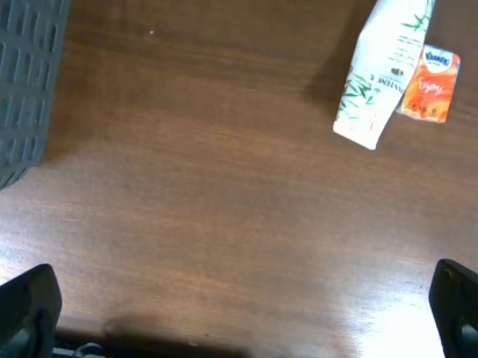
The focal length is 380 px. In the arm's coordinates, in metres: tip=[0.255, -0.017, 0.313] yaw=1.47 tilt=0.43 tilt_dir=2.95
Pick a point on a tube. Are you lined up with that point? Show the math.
Tube: at (395, 29)
Where the gripper would land: (235, 173)
Error right in the picture ≈ 0.162 m
Error up in the picture ≈ 0.152 m
Picture right, in the arm's axes = (cos(yaw), sin(yaw)) = (cos(1.47), sin(1.47)) = (0.101, 0.995)
Picture up, in the arm's axes = (-sin(yaw), cos(yaw)) = (-0.995, 0.101)
Move = error right * picture right + error up * picture up = 0.162 * (0.101, 0.995) + 0.152 * (-0.995, 0.101) = (-0.135, 0.177) m
New position = tip + move = (0.255, -0.017) + (-0.135, 0.177) = (0.120, 0.160) m
Length of the move = sqrt((-0.135)^2 + 0.177^2) = 0.223 m
Lined up (within 0.02 m)? 0.223 >= 0.02, so no
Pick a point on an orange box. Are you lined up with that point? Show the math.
Orange box: at (426, 101)
Where the gripper would land: (235, 173)
Error right in the picture ≈ 0.202 m
Error up in the picture ≈ 0.081 m
Picture right, in the arm's axes = (cos(yaw), sin(yaw)) = (cos(1.47), sin(1.47)) = (0.101, 0.995)
Picture up, in the arm's axes = (-sin(yaw), cos(yaw)) = (-0.995, 0.101)
Move = error right * picture right + error up * picture up = 0.202 * (0.101, 0.995) + 0.081 * (-0.995, 0.101) = (-0.060, 0.209) m
New position = tip + move = (0.255, -0.017) + (-0.060, 0.209) = (0.195, 0.192) m
Length of the move = sqrt((-0.060)^2 + 0.209^2) = 0.217 m
Lined up (within 0.02 m)? 0.217 >= 0.02, so no
